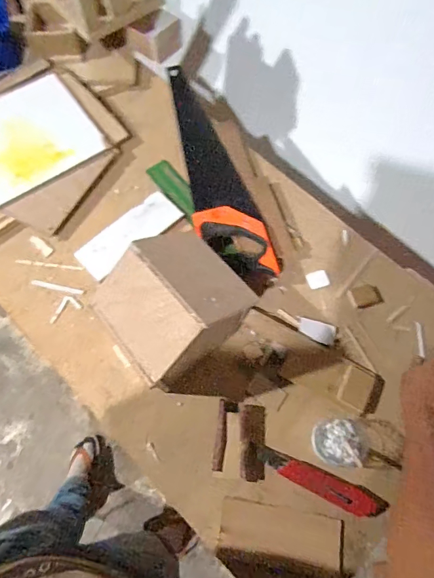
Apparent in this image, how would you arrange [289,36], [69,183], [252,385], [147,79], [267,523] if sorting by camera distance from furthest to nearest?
[289,36], [147,79], [69,183], [252,385], [267,523]

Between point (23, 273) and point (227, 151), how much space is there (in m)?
0.422

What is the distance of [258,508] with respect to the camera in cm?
56.2

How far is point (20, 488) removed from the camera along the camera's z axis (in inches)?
50.97

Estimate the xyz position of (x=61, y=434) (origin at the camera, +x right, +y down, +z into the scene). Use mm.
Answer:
(-515, 484, 1344)

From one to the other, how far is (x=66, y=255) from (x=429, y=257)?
862mm

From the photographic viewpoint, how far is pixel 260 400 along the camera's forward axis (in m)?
0.622

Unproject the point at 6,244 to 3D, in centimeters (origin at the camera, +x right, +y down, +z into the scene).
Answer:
(-35.5, -7.5, 68.3)

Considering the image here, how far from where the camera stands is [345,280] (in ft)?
2.308

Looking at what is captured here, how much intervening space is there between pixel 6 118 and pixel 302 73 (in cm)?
72.8

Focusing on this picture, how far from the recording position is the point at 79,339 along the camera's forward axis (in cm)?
63.7

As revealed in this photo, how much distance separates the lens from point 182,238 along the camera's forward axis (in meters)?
0.590

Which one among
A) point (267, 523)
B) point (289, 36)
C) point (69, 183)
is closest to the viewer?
point (267, 523)

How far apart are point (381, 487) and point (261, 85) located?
996 millimetres

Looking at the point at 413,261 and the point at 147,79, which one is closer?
the point at 147,79

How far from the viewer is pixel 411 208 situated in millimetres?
1035

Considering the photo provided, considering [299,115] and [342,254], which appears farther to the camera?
[299,115]

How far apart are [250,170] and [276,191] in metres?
0.064

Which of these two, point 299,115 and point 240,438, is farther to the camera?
point 299,115

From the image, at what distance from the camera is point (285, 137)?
3.698ft

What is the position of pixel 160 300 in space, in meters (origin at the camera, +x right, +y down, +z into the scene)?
(-0.069, 0.014, 0.495)

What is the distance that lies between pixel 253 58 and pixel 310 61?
15.5 centimetres

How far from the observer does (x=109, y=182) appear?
0.740m
